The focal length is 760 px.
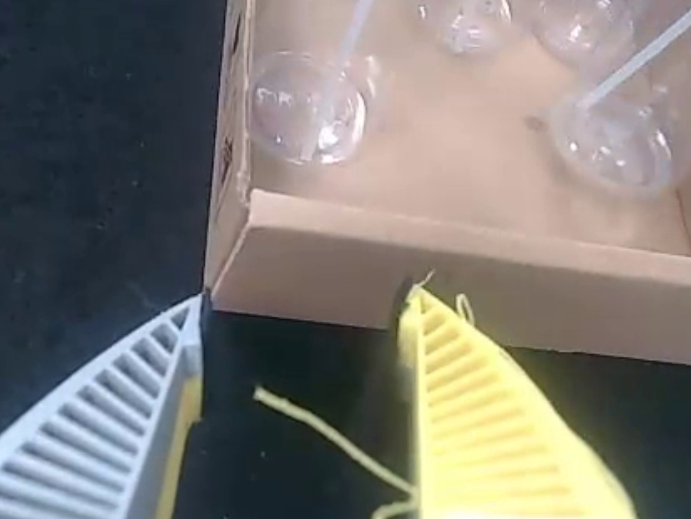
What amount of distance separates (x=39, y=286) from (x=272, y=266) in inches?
2.40

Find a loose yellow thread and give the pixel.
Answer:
(327, 431)

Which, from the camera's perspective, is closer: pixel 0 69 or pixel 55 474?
pixel 55 474

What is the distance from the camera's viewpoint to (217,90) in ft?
0.689

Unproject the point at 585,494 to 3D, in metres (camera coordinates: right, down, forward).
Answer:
(0.026, 0.026, 0.088)

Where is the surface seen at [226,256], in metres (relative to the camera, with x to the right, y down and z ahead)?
(-0.024, -0.001, 0.152)

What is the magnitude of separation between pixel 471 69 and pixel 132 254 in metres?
0.123

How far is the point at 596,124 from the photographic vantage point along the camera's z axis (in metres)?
0.243

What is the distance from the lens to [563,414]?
0.650 ft

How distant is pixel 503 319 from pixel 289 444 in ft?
0.181

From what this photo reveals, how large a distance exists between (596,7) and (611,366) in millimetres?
126

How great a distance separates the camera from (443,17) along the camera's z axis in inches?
9.49

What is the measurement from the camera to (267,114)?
20.4 cm

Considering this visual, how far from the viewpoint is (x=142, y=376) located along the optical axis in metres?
0.107

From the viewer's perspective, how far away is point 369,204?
0.676ft

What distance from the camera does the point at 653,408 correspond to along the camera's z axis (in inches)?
8.22

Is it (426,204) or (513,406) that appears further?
(426,204)
